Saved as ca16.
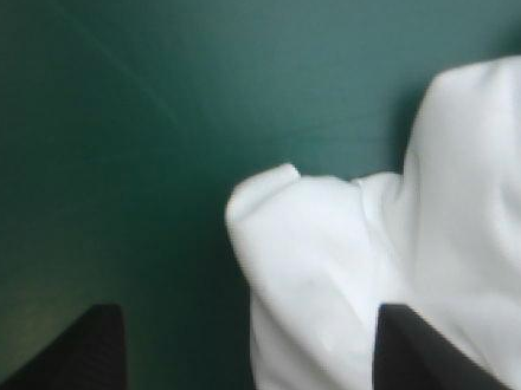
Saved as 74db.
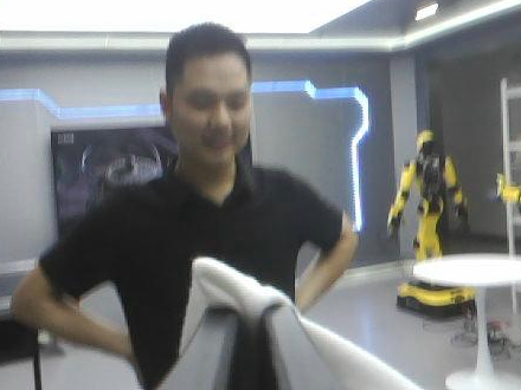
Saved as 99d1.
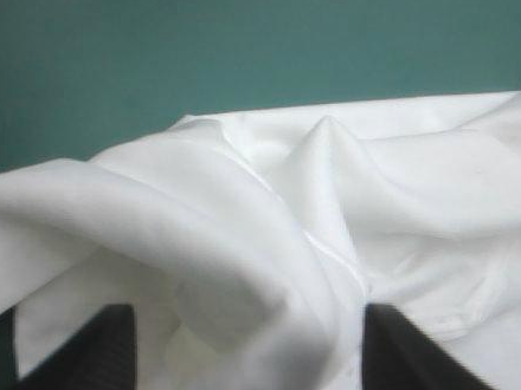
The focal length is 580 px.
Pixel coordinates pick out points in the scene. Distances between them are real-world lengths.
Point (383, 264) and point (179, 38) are 135 mm apart.
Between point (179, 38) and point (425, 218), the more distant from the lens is point (179, 38).
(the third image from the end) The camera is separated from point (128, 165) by 198 mm.
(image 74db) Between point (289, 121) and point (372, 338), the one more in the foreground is point (372, 338).
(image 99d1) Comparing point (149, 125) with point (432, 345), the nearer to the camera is point (432, 345).
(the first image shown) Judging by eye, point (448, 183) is 176 mm from the camera.
